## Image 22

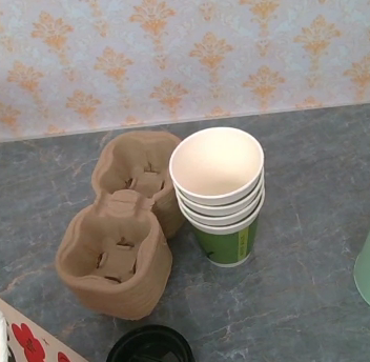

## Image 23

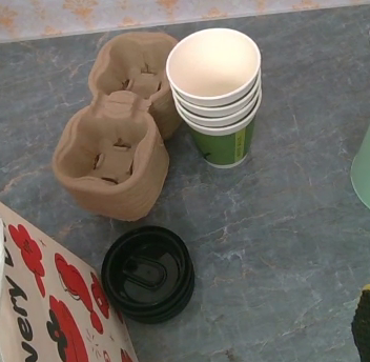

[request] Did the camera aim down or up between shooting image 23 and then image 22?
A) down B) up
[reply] B) up
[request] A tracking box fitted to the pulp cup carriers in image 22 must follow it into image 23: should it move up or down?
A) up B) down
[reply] A) up
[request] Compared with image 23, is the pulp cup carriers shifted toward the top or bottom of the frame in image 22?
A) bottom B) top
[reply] A) bottom
